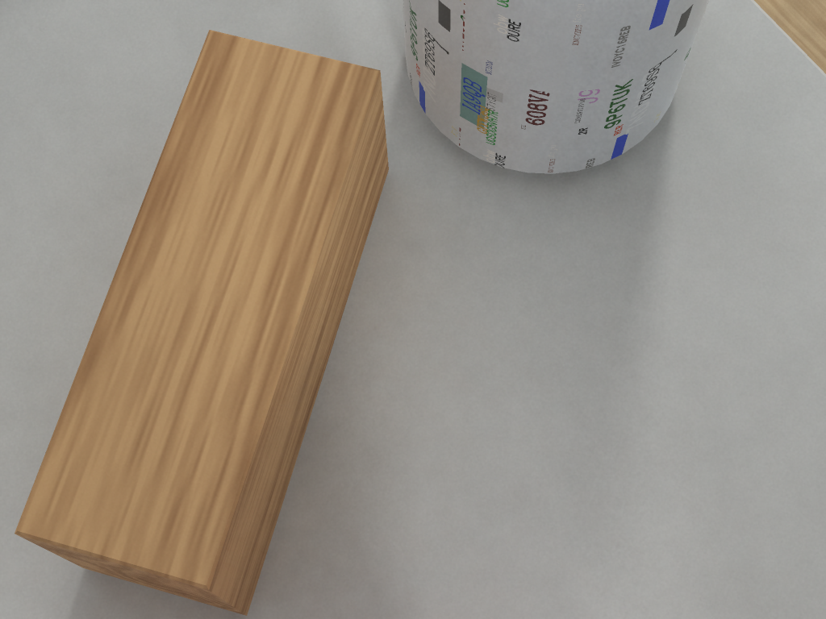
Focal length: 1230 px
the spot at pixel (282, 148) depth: 0.278 metres.
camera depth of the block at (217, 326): 0.264 metres.
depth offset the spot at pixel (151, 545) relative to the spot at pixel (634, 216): -0.080 metres.
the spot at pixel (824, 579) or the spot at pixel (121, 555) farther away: The spot at pixel (824, 579).
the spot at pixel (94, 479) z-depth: 0.254 metres.
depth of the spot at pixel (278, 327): 0.264 metres.
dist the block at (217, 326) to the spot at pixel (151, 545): 0.048 metres.
